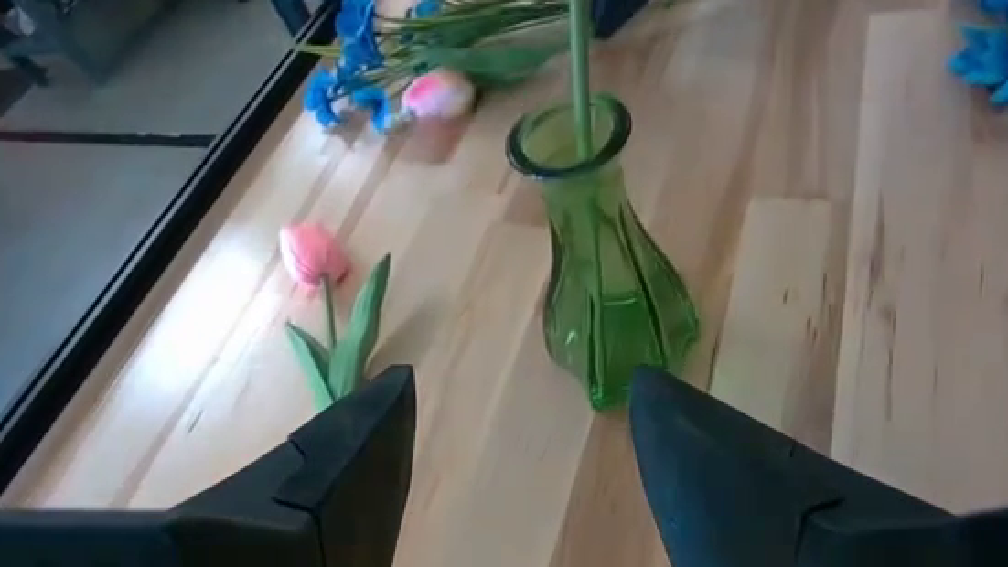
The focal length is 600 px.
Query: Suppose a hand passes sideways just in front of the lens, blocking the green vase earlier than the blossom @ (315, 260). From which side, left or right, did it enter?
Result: right
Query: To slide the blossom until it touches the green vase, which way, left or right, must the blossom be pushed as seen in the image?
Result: right
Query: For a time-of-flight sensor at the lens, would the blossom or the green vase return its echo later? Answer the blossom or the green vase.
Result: the blossom
